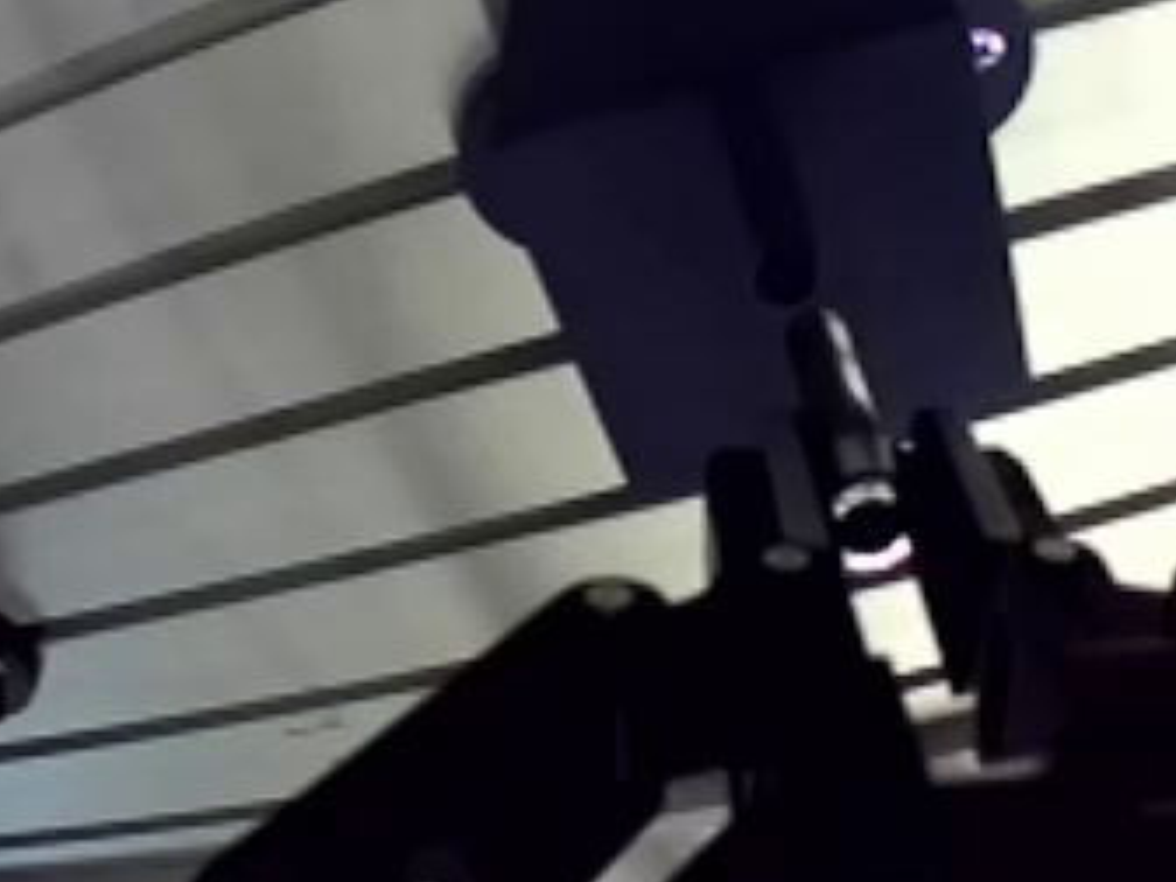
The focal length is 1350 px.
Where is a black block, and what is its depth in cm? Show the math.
Location: (652, 187)
Edge pixels: (524, 251), (992, 130)
Size in the image = sqrt((992 - 524)**2 + (251 - 130)**2) = 483 px
Actual size ~ 7.5 cm
Depth = focal length * actual size / size in the image = 1350 * 7.5 / 483 = 21.0 cm
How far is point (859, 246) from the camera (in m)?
0.212
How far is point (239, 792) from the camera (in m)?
0.413
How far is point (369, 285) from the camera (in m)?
0.297
